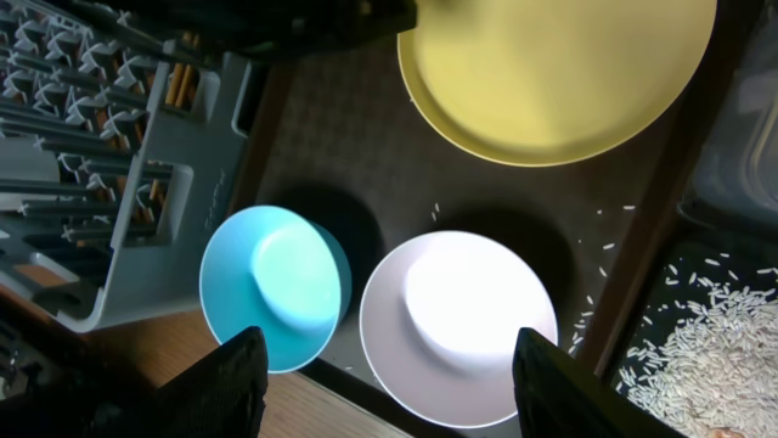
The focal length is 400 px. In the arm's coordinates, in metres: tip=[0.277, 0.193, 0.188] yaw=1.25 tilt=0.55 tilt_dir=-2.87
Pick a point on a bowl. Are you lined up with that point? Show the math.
Bowl: at (455, 292)
Going straight down, the gripper lands at: (473, 275)
Gap right in the image ≈ -0.012 m
Gap up in the image ≈ -0.012 m
Image right, in the arm's axes = (cos(yaw), sin(yaw)) = (cos(1.25), sin(1.25)) = (0.315, 0.949)
Image up, in the arm's axes = (-sin(yaw), cos(yaw)) = (-0.949, 0.315)
Move = gap right × image right + gap up × image up = -0.012 × (0.315, 0.949) + (-0.012) × (-0.949, 0.315) = (0.008, -0.015) m
Goal = tip + move = (0.277, 0.193) + (0.008, -0.015) = (0.285, 0.178) m
Distance to move = √(0.008² + (-0.015)²) = 0.017 m
Lined up (within 0.02 m)? 0.017 < 0.02, so yes
